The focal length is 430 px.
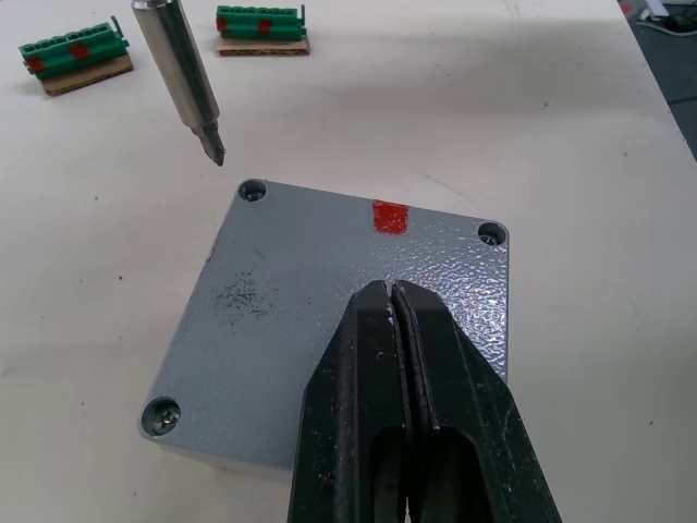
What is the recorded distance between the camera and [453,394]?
62 mm

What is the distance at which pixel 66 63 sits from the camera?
20.4 cm

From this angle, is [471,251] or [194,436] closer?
[194,436]

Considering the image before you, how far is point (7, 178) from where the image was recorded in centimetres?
17.3

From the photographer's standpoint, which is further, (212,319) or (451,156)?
(451,156)

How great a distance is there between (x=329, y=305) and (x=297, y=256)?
1.5 cm

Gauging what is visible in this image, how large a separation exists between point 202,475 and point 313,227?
0.253 feet

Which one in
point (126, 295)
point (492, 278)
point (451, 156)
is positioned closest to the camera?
point (492, 278)

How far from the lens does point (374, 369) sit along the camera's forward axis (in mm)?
66

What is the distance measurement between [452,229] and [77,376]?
123 mm

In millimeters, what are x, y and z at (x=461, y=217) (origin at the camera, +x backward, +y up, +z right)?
(-113, 12, 30)

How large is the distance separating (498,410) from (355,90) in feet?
0.616

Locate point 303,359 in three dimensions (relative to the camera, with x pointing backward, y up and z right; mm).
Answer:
(-93, -21, -10)

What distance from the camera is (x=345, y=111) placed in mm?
206

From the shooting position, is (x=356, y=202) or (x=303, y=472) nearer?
(x=303, y=472)

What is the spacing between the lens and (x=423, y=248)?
108 mm

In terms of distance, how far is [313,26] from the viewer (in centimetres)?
24.0

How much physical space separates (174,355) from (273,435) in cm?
2.8

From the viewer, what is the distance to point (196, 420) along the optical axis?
3.35 inches

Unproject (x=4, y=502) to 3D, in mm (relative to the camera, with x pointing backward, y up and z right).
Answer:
(-115, -65, -93)

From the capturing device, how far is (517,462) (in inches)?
2.22

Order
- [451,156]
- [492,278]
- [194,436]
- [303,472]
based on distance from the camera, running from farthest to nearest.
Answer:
1. [451,156]
2. [492,278]
3. [194,436]
4. [303,472]

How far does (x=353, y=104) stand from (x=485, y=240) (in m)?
0.124
